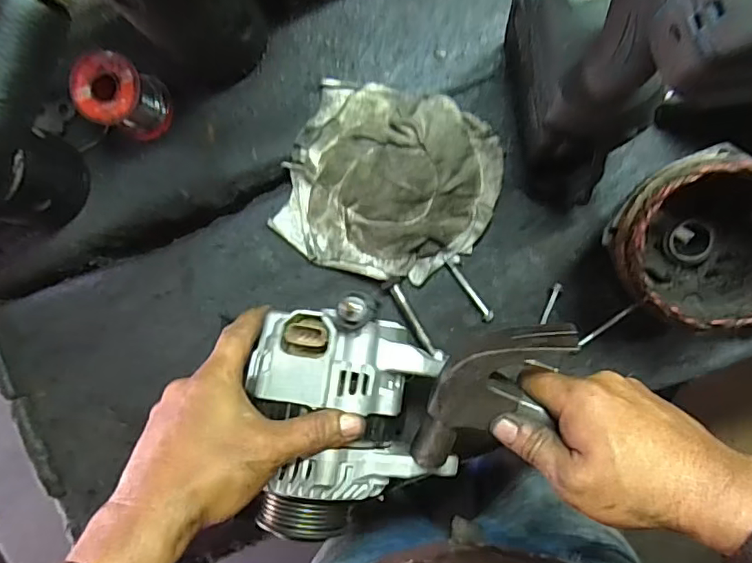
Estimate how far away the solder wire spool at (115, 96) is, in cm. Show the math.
Opposite edges: (69, 74), (172, 113)
Real span ≈ 8.8 cm
Span in the image = √((172 - 69)² + (113 - 74)²) = 110 px
Focal length ≈ 550 px
Distance = focal length × real span / span in the image = 550 × 8.8 / 110 = 44.0 cm
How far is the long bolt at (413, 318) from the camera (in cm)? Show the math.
Opposite edges: (392, 285), (431, 354)
Real span ≈ 6.7 cm
Span in the image = √((431 - 392)² + (354 - 285)²) = 79 px
Distance = focal length × real span / span in the image = 550 × 6.7 / 79 = 46.6 cm
